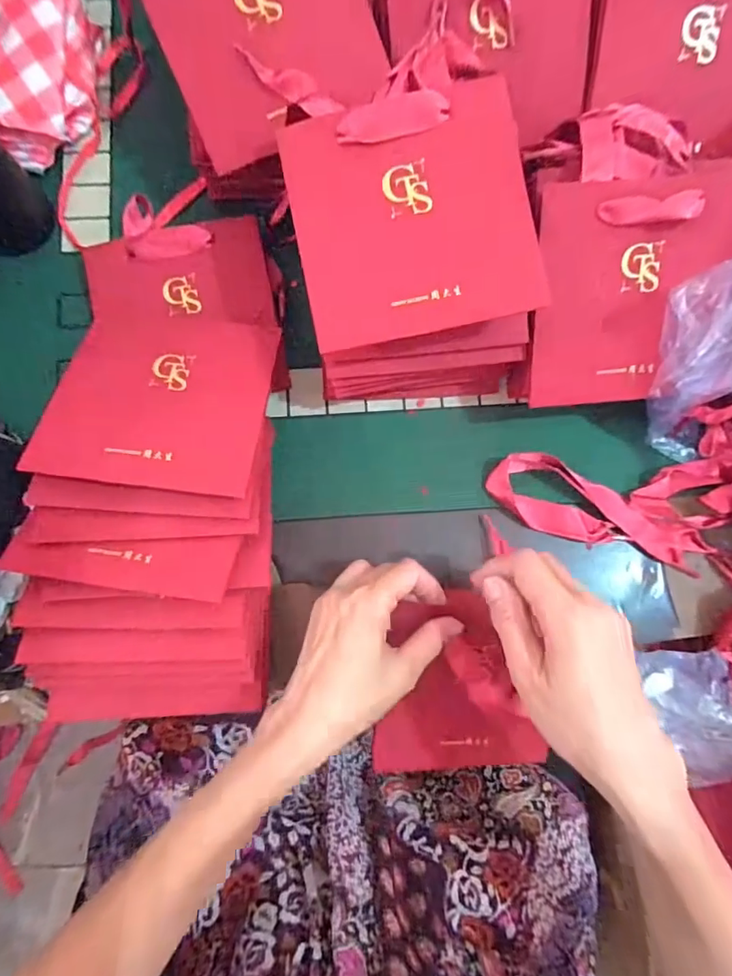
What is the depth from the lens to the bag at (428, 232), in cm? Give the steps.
Edge pixels: (455, 82), (504, 317)
Physical size across the line of sight ≈ 14.4 cm
Size in the image = √((504 − 455)² + (317 − 82)²) = 240 px
Focal length ≈ 510 px
Distance from the camera = focal length × physical size ÷ size in the image = 510 × 14.4 ÷ 240 = 30.6 cm
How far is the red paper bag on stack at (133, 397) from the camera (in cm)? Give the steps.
Edge pixels: (44, 411), (266, 410)
Physical size across the line of sight ≈ 15.4 cm
Size in the image = √((266 − 44)² + (411 − 410)²) = 222 px
Distance from the camera = focal length × physical size ÷ size in the image = 510 × 15.4 ÷ 222 = 35.4 cm
